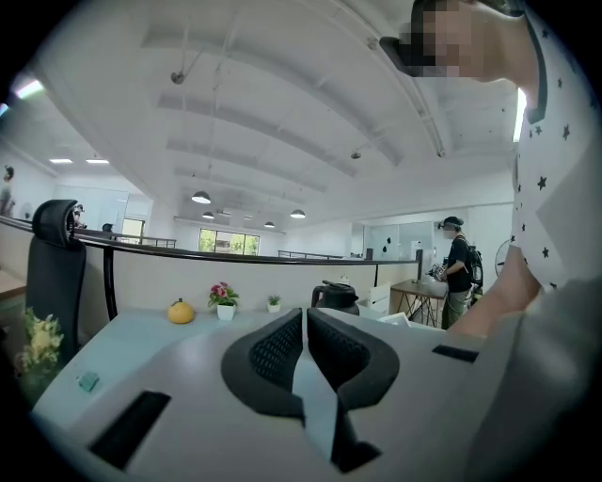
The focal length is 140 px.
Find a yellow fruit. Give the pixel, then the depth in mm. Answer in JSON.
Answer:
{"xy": [180, 311], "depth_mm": 384}

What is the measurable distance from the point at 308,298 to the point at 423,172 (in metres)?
3.985

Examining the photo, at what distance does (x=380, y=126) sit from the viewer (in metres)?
2.225

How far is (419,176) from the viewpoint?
2736 mm

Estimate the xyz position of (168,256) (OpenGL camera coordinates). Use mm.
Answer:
(-528, -73, -445)

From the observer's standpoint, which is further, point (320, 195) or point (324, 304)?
point (320, 195)

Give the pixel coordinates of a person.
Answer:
(462, 268)

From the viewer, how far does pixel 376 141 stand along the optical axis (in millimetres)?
2566

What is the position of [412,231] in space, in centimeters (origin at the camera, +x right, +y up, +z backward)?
(383.5, 24.9, -415.1)

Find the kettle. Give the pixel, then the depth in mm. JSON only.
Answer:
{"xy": [335, 295], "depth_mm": 367}

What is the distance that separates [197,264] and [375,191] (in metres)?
4.394

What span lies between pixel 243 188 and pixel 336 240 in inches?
150.78

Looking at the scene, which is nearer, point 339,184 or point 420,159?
point 420,159

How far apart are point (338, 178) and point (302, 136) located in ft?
6.723

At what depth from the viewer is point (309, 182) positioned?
16.072 ft

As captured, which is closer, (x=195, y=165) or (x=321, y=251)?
(x=195, y=165)

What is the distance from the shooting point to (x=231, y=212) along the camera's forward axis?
18.020 ft

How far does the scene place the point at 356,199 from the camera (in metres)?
4.269

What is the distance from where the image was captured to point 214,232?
5.307m

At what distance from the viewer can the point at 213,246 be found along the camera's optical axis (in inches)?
206.30
